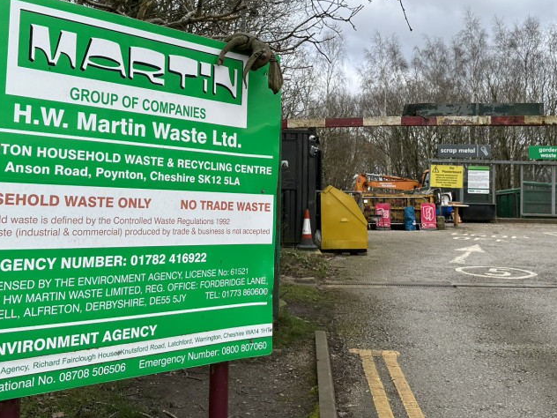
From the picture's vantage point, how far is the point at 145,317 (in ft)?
6.96

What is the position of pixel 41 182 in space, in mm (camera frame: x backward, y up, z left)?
(-1912, 94, 818)

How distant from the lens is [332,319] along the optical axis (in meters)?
7.25

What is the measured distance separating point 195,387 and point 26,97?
137 inches

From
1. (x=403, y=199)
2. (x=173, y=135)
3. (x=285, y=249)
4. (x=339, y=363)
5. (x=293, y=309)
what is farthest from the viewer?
(x=403, y=199)

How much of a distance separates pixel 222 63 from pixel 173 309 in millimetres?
1053

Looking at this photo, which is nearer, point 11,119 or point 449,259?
point 11,119

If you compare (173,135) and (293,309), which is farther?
(293,309)

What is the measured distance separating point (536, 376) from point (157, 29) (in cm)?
470

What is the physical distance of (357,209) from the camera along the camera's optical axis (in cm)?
1346

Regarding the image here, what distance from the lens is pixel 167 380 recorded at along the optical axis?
4956 mm

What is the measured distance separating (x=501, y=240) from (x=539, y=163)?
50.9ft

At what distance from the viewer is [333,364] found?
5.50 meters

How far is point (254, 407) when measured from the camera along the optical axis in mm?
4413

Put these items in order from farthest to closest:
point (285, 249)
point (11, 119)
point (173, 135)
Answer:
point (285, 249)
point (173, 135)
point (11, 119)

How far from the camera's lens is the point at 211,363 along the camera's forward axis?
2.36m

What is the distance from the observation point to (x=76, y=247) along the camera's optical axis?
2.00 meters

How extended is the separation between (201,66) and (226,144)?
345 millimetres

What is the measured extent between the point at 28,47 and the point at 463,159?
3408cm

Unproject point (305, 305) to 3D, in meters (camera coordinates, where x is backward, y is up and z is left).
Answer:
(-7.83, -1.36, -0.38)

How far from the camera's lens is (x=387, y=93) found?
46.5 meters

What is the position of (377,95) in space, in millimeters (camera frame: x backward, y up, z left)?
(-46632, 9725, -8503)
